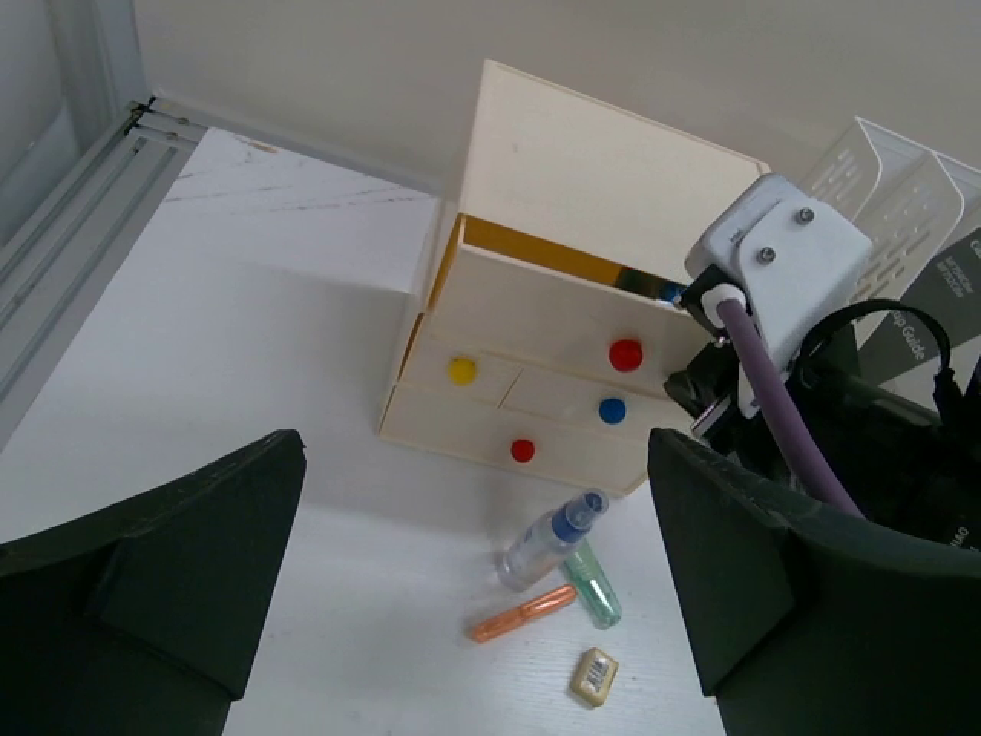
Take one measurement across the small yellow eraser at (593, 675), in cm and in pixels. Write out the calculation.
Actual size ≈ 3.4 cm
Edges: (583, 700), (604, 654)
Size in pixels = √((604 − 583)² + (700 − 654)²) = 51 px
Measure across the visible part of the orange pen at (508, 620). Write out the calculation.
Actual size ≈ 8.7 cm
Edges: (469, 638), (575, 591)
Size in pixels = √((575 − 469)² + (638 − 591)²) = 116 px
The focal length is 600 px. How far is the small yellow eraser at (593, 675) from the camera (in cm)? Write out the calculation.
Distance from the camera = focal length × actual size ÷ size in pixels = 600 × 3.4 ÷ 51 = 40.0 cm
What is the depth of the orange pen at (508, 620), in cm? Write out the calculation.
Distance from the camera = focal length × actual size ÷ size in pixels = 600 × 8.7 ÷ 116 = 45.0 cm
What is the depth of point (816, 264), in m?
0.201
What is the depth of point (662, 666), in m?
0.456
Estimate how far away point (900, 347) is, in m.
0.540
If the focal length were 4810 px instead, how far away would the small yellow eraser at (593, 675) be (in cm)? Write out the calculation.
Distance from the camera = focal length × actual size ÷ size in pixels = 4810 × 3.4 ÷ 51 = 320.7 cm
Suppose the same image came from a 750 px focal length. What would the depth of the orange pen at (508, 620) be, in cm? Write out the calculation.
Distance from the camera = focal length × actual size ÷ size in pixels = 750 × 8.7 ÷ 116 = 56.2 cm
